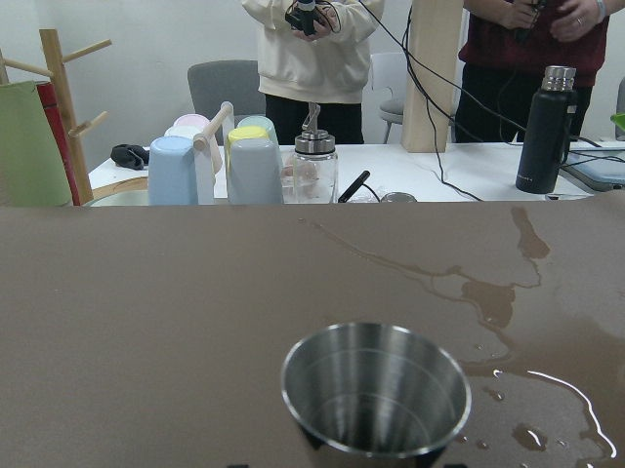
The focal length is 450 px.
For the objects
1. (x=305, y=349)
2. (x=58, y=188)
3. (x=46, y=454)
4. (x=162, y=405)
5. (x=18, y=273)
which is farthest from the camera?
(x=58, y=188)

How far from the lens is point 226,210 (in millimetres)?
516

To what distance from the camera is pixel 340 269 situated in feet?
1.301

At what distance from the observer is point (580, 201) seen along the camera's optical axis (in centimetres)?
54.2

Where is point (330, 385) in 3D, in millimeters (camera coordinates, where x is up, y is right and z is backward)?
(-46, 5, -141)

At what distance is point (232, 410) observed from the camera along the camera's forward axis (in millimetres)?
255

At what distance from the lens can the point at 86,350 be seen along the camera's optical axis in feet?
0.986

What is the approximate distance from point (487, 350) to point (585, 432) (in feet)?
0.240

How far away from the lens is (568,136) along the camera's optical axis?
2.675 ft

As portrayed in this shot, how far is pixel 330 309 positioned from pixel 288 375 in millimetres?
223

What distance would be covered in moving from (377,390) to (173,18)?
2328mm

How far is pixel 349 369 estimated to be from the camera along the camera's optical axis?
14.2 centimetres

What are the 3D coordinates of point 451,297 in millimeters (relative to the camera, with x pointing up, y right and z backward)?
(-48, 109, -357)

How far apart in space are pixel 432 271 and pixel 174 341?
21.8cm

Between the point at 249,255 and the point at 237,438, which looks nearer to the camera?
the point at 237,438

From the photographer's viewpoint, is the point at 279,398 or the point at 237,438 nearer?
the point at 237,438

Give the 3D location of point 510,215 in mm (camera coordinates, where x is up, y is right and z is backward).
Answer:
(23, 218, -503)

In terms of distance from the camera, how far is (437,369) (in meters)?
0.129

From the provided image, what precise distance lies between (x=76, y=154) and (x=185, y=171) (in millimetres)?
295

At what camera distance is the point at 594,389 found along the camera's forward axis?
268 mm

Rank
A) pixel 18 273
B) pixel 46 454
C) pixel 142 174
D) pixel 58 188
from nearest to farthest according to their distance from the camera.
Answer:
pixel 46 454
pixel 18 273
pixel 58 188
pixel 142 174

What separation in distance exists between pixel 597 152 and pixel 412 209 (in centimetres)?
73.2

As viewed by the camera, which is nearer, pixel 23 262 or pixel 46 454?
pixel 46 454
